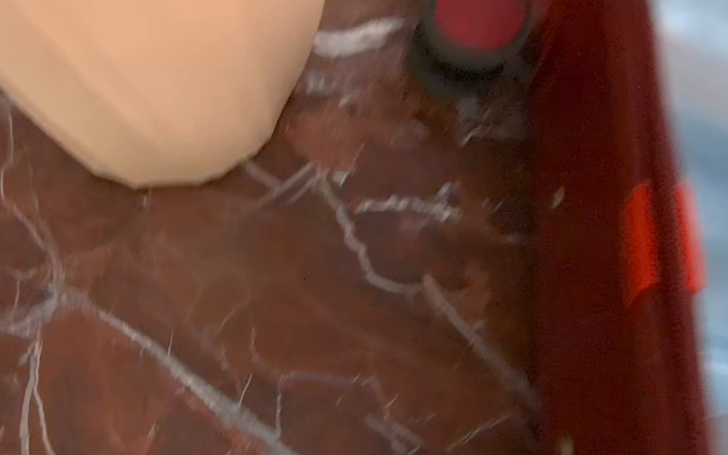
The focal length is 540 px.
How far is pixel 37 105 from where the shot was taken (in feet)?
0.637

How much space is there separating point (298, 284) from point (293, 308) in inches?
0.47

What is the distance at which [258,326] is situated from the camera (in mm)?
265

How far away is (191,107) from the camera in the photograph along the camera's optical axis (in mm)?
201

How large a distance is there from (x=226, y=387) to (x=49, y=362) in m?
0.086

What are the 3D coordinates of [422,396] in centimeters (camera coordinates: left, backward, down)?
(-2.4, -26.8, 7.2)

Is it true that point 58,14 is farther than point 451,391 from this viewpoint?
No

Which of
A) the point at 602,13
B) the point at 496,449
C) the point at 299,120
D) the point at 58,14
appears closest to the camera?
the point at 58,14

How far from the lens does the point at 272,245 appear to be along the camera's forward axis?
0.923ft

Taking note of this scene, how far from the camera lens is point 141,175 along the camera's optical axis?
0.260 metres

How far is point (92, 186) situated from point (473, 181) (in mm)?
210

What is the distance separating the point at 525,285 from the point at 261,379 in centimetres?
13.9

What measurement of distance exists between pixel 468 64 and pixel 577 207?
0.096 metres

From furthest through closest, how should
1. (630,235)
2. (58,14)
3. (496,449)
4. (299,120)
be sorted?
(299,120) > (496,449) > (630,235) > (58,14)

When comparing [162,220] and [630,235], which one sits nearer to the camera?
[630,235]

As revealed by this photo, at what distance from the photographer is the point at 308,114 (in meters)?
0.315

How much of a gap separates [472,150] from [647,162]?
5.41 inches

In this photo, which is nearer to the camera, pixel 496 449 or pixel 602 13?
pixel 602 13

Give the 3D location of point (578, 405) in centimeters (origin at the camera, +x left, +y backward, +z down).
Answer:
(-7.3, -22.2, 5.9)

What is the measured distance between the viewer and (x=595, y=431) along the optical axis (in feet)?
0.680

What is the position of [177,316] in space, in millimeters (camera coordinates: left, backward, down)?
(93, -258, 41)

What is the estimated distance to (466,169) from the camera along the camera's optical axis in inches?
12.55

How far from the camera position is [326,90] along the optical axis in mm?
324
